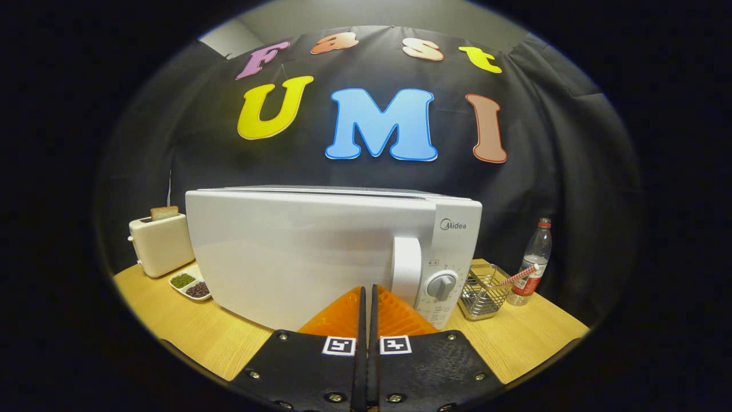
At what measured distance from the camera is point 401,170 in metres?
0.509

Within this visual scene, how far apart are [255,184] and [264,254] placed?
48.7cm

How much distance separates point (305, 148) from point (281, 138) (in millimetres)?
103

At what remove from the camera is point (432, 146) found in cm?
49.5

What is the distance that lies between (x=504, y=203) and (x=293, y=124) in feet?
2.425

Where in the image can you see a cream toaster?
(160, 245)

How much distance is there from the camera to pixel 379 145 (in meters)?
0.503

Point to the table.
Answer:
(189, 329)

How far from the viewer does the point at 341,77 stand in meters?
0.484

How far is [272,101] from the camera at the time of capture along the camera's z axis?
495 mm

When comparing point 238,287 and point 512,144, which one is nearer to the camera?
point 238,287

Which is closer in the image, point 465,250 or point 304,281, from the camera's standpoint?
point 304,281

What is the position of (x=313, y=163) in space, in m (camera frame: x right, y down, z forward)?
(-0.170, -0.170, 0.518)

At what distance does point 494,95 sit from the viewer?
45.3 centimetres

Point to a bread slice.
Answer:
(164, 213)

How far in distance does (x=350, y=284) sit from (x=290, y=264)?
0.060 m

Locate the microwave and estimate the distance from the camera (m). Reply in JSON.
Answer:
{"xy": [320, 252], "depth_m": 0.153}

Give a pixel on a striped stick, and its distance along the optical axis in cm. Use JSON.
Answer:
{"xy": [518, 275], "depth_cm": 21.3}

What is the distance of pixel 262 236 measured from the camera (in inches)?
6.16

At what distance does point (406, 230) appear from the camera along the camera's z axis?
146 mm

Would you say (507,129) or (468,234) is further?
(507,129)

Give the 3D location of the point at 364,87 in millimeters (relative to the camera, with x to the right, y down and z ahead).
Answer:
(-22, -480, 486)
